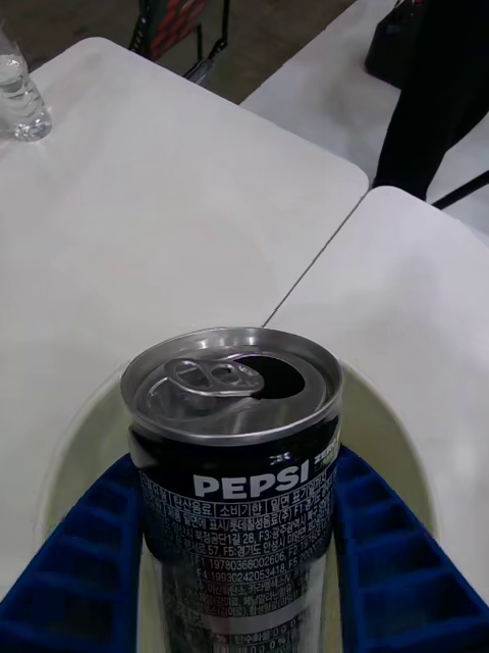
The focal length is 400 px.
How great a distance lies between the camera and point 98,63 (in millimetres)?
708

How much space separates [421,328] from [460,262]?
0.124 meters

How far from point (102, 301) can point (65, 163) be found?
255 millimetres

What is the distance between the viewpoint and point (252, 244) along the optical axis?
0.551 m

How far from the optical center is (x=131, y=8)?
78.91 inches

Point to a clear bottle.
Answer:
(18, 97)

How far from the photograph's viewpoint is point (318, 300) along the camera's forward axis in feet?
1.690

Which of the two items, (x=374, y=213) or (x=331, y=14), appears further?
(x=331, y=14)

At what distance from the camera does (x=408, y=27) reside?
5.595ft

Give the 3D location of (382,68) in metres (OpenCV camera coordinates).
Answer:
(0.647, -1.204, 1.840)

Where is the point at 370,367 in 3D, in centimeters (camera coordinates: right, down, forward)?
(15.2, 4.7, 47.8)

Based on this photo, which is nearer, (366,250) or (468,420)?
(468,420)

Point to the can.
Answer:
(237, 408)

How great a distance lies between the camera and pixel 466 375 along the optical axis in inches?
18.74

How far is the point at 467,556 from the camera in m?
0.396

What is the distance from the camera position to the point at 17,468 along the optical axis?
422 millimetres

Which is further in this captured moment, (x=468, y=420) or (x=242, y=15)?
(x=242, y=15)

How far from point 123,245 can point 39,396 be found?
0.729 feet

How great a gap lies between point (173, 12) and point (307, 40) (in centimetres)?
118.7
